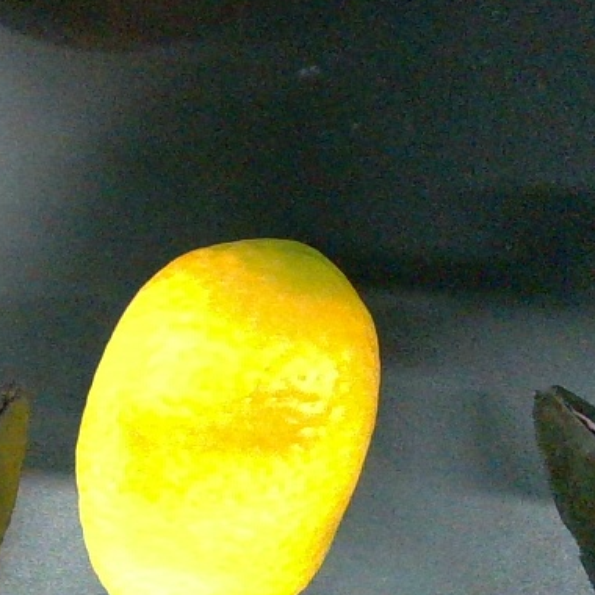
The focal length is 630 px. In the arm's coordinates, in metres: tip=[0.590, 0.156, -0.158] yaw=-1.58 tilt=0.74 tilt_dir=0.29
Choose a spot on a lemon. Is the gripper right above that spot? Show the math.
Lemon: pixel (229, 434)
Spot straight below the gripper: (275, 408)
Error right in the picture ≈ -0.007 m
Error up in the picture ≈ -0.004 m
Picture right, in the arm's axes = (cos(yaw), sin(yaw)) = (cos(-1.58), sin(-1.58)) = (-0.009, -1.000)
Picture up, in the arm's axes = (-sin(yaw), cos(yaw)) = (1.000, -0.009)
Move = error right × picture right + error up × picture up = -0.007 × (-0.009, -1.000) + (-0.004) × (1.000, -0.009) = (-0.004, 0.007) m
New position = tip + move = (0.590, 0.156) + (-0.004, 0.007) = (0.586, 0.163) m
Length of the move = √((-0.004)² + 0.007²) = 0.008 m
Lined up (within 0.02 m)? 0.008 < 0.02, so yes
